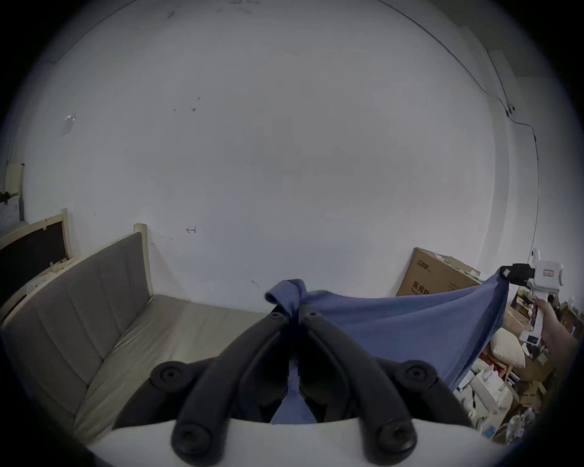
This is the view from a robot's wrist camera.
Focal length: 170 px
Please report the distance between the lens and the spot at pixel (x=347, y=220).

79.8 centimeters

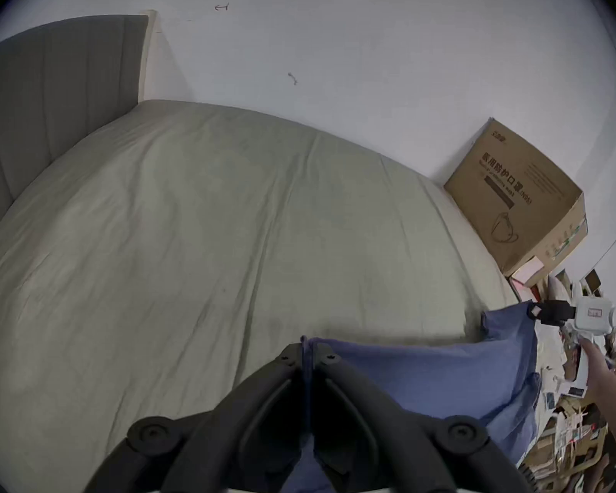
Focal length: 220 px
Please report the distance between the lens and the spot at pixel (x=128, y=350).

15.1 centimeters

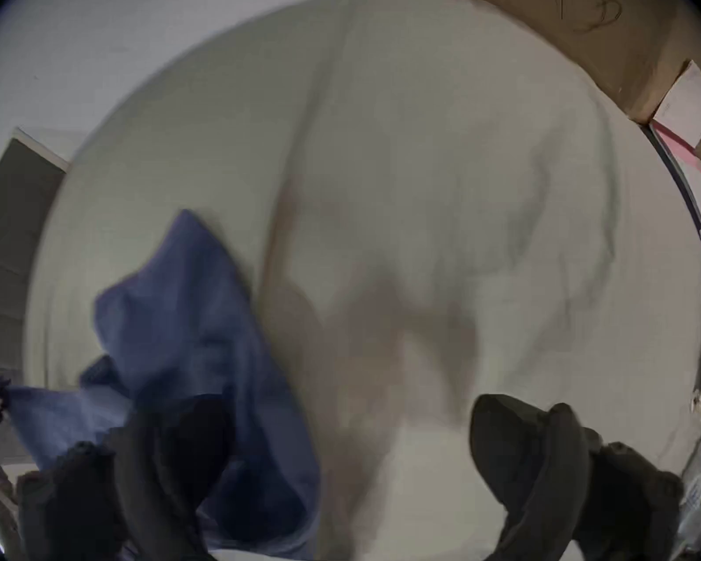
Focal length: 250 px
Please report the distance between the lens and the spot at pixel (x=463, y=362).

10.1 centimeters

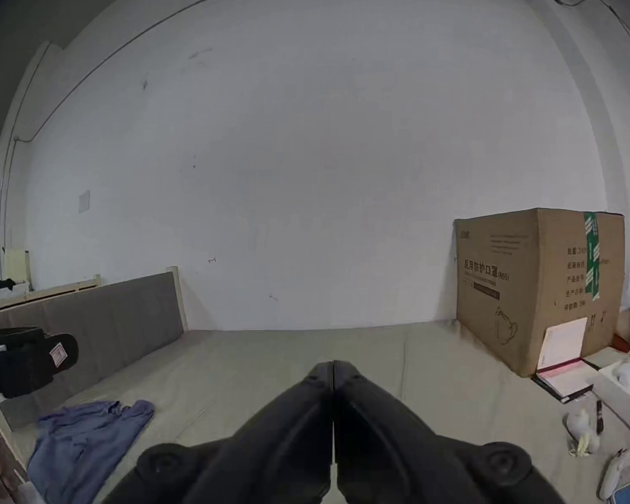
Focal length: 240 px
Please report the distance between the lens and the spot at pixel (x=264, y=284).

120.0 centimeters

